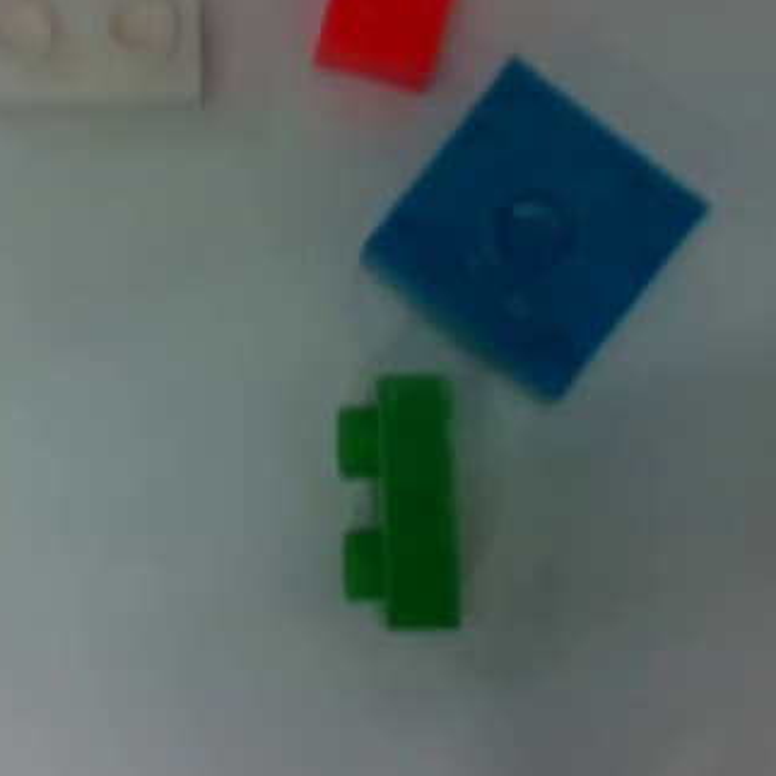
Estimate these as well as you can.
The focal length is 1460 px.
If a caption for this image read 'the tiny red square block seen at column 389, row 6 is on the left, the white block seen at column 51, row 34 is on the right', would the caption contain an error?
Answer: Yes.
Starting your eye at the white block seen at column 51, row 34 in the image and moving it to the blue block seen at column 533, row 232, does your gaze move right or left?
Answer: Right.
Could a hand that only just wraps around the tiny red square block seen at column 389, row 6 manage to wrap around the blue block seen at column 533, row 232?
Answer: No.
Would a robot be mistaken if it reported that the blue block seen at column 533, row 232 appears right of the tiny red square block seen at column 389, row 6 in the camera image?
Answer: No.
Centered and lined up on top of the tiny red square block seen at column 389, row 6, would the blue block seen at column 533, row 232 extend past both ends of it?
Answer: Yes.
